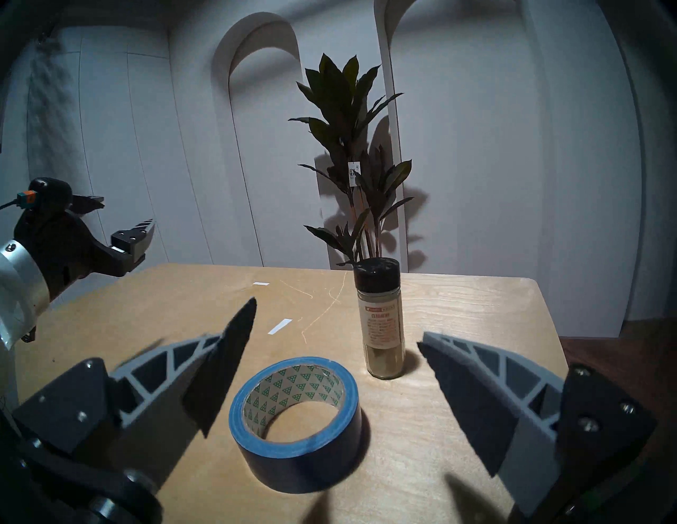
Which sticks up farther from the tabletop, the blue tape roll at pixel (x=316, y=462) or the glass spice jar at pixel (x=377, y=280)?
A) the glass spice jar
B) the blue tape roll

A

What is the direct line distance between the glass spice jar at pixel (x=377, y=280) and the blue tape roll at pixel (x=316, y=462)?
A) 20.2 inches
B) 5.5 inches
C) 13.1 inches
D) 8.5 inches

B

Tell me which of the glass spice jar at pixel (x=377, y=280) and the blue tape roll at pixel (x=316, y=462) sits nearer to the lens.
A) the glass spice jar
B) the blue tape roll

B

